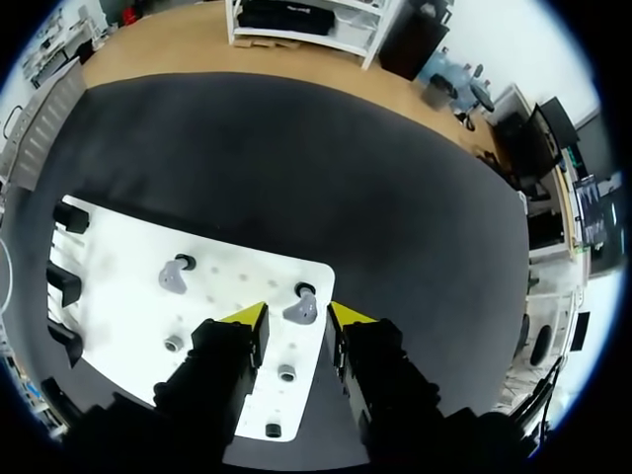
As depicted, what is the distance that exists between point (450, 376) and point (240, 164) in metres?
0.297

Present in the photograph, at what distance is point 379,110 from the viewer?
190 millimetres

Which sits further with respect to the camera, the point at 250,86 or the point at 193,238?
the point at 250,86

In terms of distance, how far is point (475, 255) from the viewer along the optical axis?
0.173 meters

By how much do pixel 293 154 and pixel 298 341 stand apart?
14.1 cm

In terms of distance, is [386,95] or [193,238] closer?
[193,238]

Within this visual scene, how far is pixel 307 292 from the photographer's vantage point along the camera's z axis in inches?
4.22

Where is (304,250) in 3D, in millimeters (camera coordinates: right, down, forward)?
(0, 14, 148)

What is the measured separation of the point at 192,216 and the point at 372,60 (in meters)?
2.036

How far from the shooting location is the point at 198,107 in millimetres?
161

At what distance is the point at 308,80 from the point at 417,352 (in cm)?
148.9

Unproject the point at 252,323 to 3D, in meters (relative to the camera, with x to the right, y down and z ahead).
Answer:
(-0.023, 0.041, 0.084)

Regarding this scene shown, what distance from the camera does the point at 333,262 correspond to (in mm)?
149

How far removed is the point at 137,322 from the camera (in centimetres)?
10.9

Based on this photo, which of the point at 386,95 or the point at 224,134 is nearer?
the point at 224,134

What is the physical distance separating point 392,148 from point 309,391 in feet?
0.738

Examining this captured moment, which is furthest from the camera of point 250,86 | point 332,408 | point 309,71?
point 309,71

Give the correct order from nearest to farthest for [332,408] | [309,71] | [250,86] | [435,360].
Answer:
[332,408] < [435,360] < [250,86] < [309,71]

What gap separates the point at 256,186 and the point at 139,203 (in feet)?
0.340

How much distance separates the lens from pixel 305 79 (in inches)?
44.66

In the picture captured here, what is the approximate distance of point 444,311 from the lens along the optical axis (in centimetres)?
15.4

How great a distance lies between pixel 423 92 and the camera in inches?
50.78

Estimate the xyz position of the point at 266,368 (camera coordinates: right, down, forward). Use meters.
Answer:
(-0.026, 0.095, 0.119)
